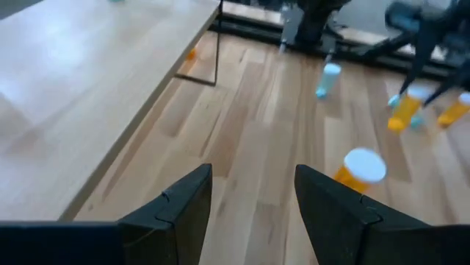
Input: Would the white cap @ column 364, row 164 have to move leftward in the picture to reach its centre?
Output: yes
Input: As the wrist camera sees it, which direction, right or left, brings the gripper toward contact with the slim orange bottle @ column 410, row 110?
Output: right
